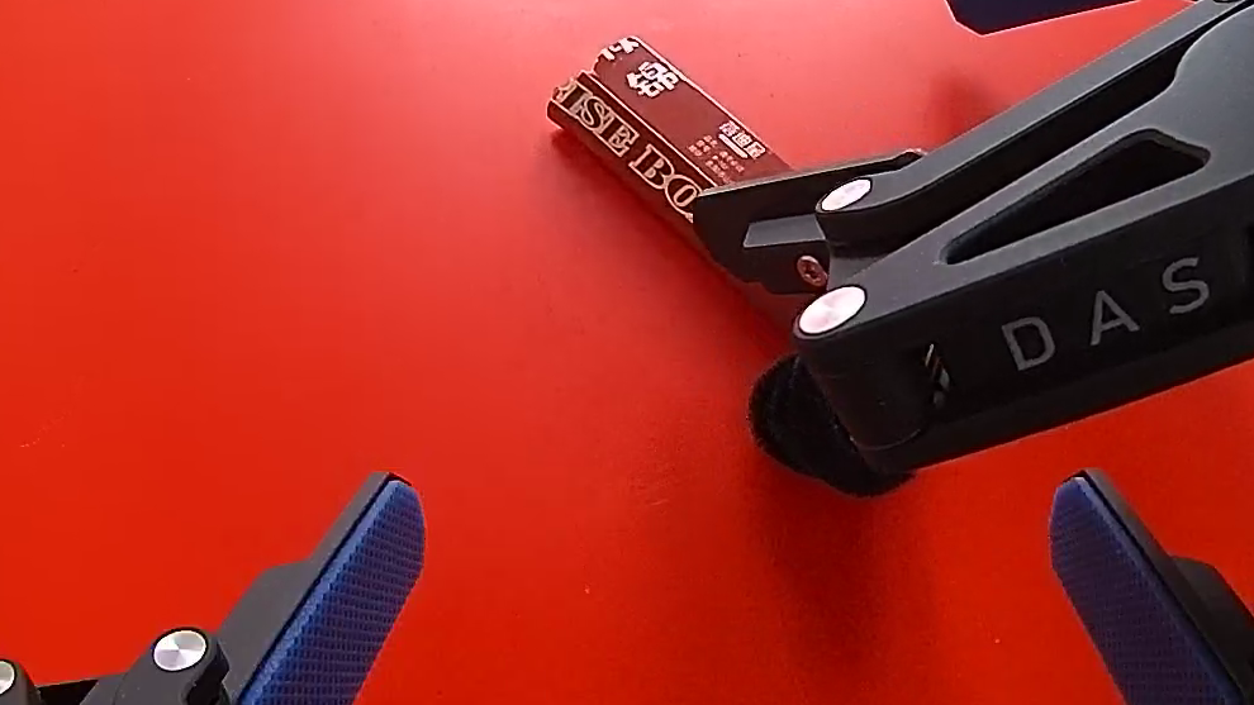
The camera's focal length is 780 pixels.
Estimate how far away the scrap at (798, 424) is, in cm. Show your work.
Real size: about 2.8 cm
Endpoints: (756, 380), (868, 497)
Size in the image = sqrt((868 - 756)^2 + (497 - 380)^2) = 162 px
Distance from the camera = focal length * real size / size in the image = 780 * 2.8 / 162 = 13.5 cm
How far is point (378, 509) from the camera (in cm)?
9.6
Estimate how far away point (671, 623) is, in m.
0.125
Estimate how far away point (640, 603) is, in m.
0.126
